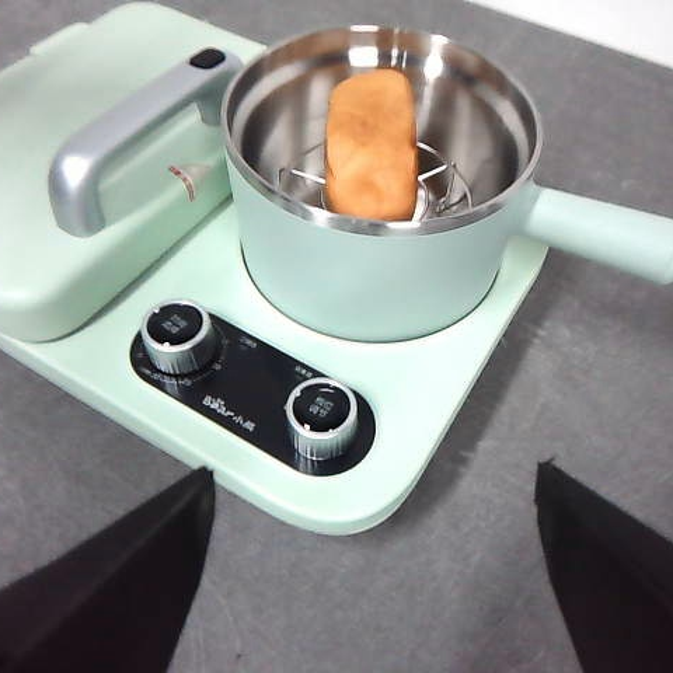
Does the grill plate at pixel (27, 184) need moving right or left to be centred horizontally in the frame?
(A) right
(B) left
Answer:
(A)
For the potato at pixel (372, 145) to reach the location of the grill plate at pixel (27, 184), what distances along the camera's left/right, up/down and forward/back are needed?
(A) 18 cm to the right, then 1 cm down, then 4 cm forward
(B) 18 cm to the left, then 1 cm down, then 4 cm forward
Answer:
(B)
